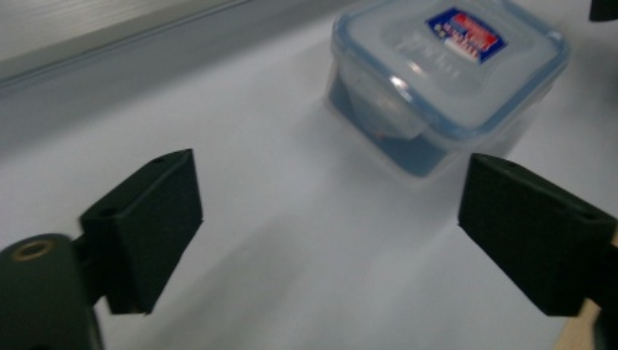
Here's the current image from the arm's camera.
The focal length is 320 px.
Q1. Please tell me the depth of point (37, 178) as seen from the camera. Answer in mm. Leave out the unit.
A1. 140

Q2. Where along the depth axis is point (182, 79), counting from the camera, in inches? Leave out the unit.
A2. 7.2

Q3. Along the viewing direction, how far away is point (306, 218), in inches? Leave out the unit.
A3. 6.1

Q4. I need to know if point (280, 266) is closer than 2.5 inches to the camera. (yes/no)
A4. no

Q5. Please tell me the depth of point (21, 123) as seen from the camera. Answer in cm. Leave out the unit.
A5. 15.2

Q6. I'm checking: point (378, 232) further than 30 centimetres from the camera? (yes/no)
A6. no

